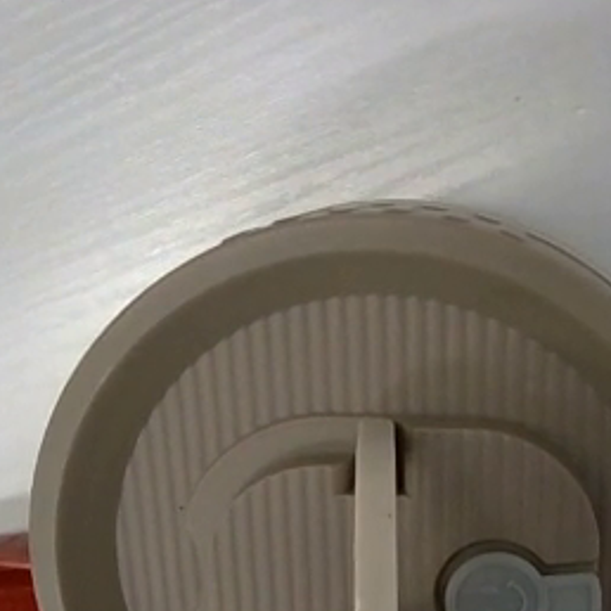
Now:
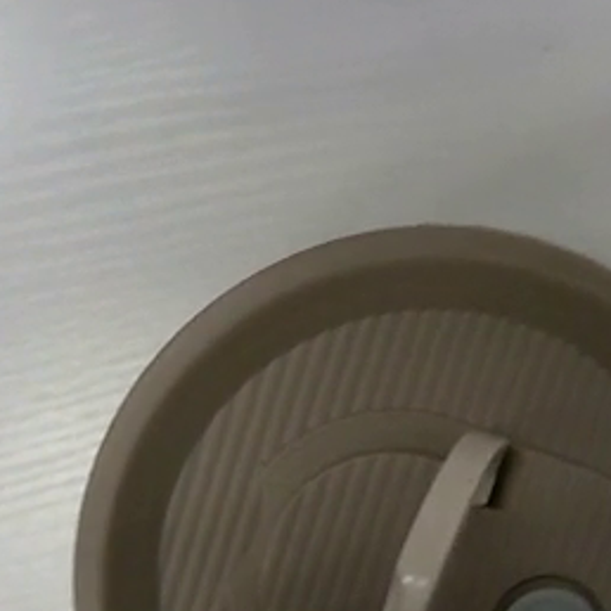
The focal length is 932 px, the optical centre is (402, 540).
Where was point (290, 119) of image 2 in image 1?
out of view
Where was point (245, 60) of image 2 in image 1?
out of view
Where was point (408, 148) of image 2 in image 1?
out of view
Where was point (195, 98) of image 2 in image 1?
out of view
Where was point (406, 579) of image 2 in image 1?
moved
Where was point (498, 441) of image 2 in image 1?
moved
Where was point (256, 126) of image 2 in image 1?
out of view
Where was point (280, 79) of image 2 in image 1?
out of view
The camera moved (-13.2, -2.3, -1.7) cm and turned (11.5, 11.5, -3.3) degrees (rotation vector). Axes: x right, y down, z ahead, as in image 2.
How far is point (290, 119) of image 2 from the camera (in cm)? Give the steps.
Same point in image 1: out of view, so can't triangulate
Depth ≈ 19.7 cm
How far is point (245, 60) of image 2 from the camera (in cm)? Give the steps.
Same point in image 1: out of view, so can't triangulate
Depth ≈ 19.5 cm
